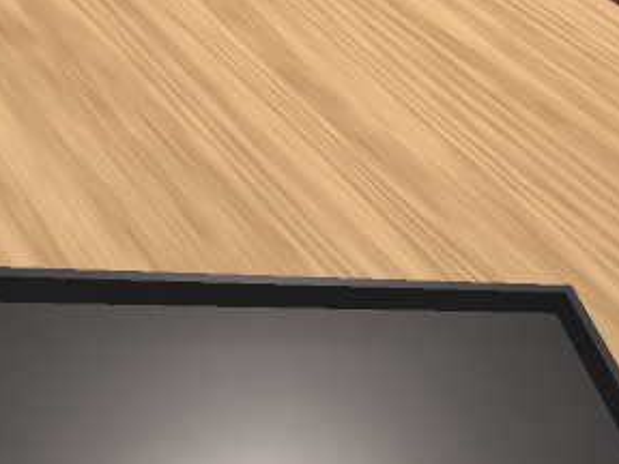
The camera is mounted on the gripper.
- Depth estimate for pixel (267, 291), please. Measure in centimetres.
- Looks like 25cm.
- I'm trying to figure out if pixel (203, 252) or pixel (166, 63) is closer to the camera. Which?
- Closer: pixel (203, 252)
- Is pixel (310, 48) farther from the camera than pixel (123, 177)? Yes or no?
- Yes
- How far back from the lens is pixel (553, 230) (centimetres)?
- I'd say 32cm.
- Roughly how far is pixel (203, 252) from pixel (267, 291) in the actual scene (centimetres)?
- Roughly 3cm in a straight line.
